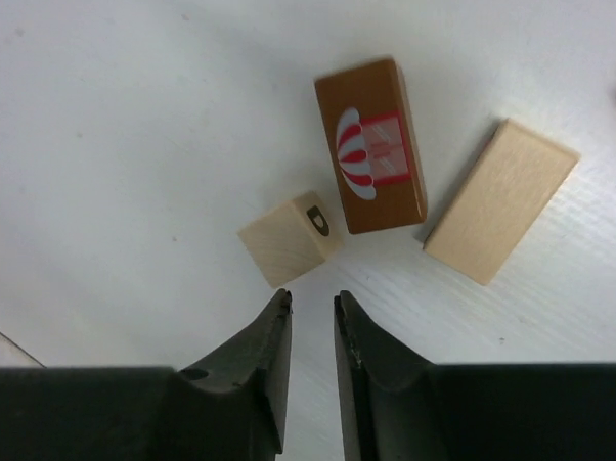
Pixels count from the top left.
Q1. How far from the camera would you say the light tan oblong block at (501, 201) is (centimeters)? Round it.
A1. Around 15 cm.

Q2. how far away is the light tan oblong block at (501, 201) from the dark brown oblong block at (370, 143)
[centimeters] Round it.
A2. Around 6 cm.

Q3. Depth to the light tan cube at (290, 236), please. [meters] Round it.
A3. Around 0.16 m.

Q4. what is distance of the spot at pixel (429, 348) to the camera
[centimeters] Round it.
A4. Around 19 cm.

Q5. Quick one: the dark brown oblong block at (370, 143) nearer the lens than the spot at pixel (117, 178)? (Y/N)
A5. Y.

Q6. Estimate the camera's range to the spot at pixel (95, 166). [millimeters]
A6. Around 219 mm.

